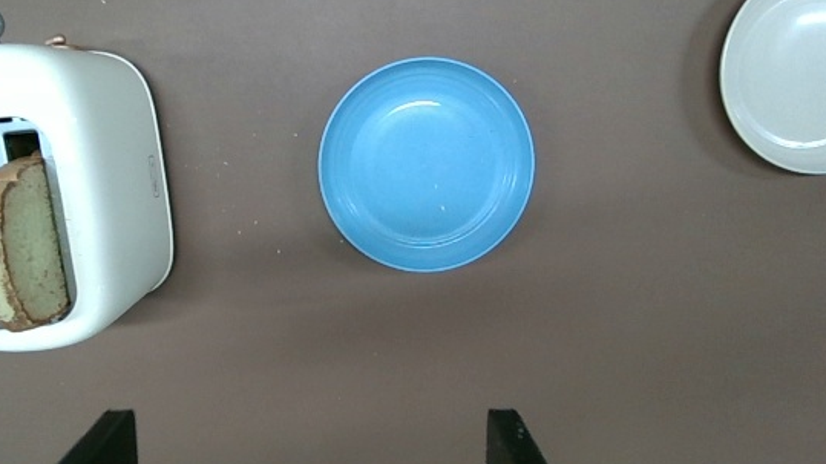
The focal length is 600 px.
1. does the gripper need to shift left to line up with the blue plate at pixel [426, 161]
[a] No
[b] Yes
[a] No
2. How far must the jaws travel forward to reach the level of the blue plate at pixel [426, 161]?
[a] 41 centimeters
[b] 28 centimeters
[c] 19 centimeters
[a] 41 centimeters
3. Up or down, in the image from the gripper's camera, to point the fingers at the blue plate at pixel [426, 161]?
[a] up
[b] down
[a] up
